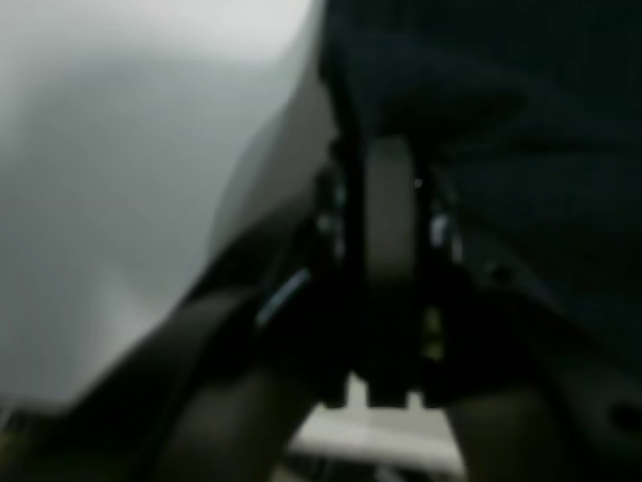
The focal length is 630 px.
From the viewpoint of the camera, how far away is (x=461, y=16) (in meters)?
0.16

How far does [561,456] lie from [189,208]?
5.42 inches

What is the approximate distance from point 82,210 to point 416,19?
0.355 feet

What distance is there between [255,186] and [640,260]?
0.10 meters

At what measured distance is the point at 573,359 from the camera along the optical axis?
0.07 meters

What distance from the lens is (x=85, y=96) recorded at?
0.604 feet

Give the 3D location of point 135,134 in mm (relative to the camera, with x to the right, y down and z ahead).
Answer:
(-52, -31, 182)

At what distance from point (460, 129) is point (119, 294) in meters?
0.10

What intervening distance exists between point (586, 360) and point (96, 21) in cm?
16.8

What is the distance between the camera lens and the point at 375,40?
161 millimetres

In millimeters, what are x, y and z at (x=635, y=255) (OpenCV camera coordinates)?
(79, 4, 152)

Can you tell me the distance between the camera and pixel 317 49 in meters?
0.17

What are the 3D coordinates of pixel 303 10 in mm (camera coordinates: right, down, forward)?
(-5, -66, 175)

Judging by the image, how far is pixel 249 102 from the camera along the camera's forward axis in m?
0.18

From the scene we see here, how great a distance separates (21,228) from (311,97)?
0.298 ft

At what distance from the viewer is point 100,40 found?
18.3cm

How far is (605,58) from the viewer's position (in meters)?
0.16

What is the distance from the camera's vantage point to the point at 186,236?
18.1 cm
